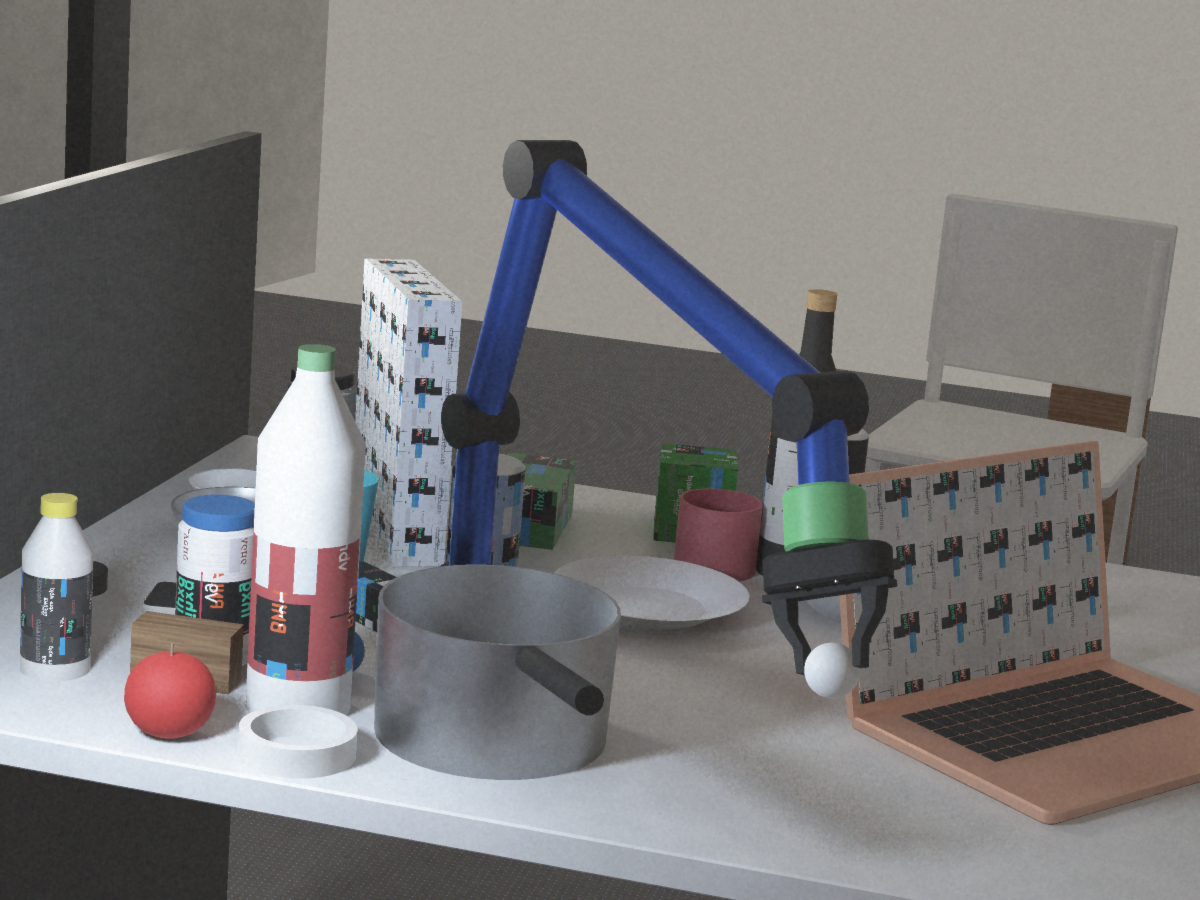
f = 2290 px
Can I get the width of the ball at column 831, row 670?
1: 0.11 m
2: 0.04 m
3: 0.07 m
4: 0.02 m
2: 0.04 m
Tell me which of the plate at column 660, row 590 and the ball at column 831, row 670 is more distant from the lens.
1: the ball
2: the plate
2: the plate
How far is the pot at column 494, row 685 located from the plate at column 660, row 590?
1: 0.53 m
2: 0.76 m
1: 0.53 m
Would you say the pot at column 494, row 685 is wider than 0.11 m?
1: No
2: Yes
2: Yes
